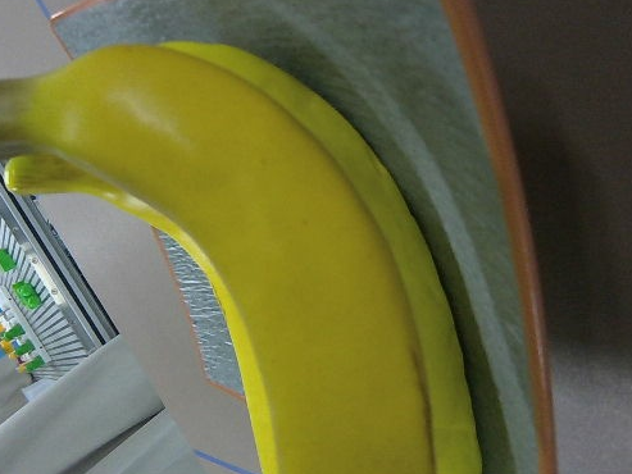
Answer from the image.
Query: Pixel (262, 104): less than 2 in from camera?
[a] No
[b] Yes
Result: a
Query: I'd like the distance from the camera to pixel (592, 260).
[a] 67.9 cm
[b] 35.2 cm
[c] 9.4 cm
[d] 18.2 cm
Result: d
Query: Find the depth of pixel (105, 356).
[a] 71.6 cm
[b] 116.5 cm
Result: b
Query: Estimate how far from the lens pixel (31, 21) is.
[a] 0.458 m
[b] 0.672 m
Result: a
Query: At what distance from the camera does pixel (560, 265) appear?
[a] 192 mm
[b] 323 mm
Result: a
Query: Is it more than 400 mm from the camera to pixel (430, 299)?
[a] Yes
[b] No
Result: b
